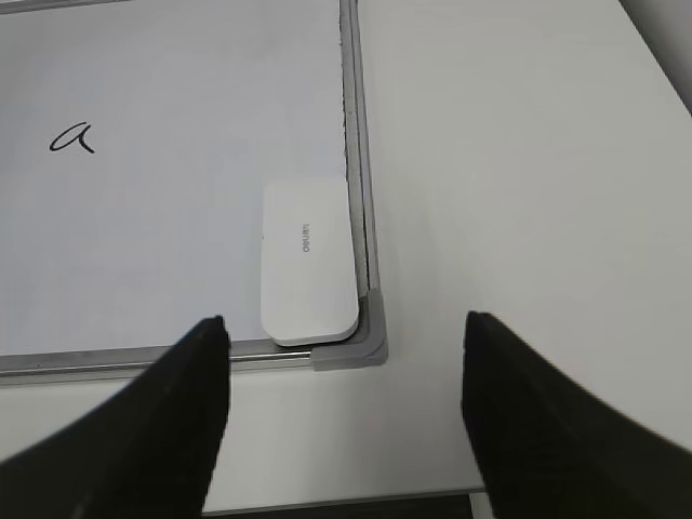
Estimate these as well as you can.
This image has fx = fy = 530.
**What's the z-distance of the eraser @ (308,264) from the camera?**
The camera is 34.8 cm from the eraser @ (308,264).

**What's the z-distance of the point at (486,254) from the camera?**
The camera is 37.2 cm from the point at (486,254).

**What's the z-distance of the point at (528,270) from the camera?**
The camera is 36.2 cm from the point at (528,270).

